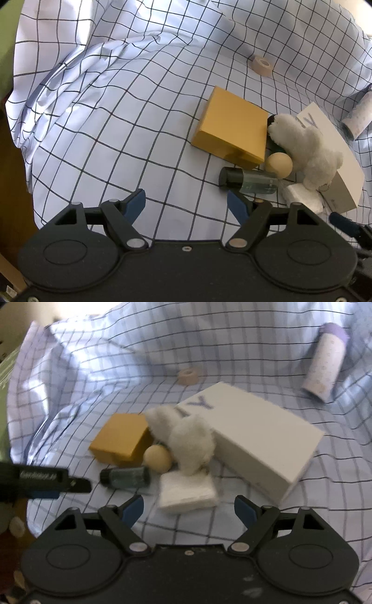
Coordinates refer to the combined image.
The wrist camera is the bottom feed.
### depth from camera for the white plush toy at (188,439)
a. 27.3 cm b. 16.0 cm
b.

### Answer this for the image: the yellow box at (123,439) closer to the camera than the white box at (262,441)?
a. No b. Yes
a.

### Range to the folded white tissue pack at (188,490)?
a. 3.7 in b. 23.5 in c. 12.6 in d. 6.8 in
d.

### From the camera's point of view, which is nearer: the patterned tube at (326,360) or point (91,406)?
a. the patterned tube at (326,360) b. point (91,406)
a.

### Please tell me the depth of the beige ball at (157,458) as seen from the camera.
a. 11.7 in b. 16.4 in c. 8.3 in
c.

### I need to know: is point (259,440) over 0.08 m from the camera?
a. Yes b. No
a.

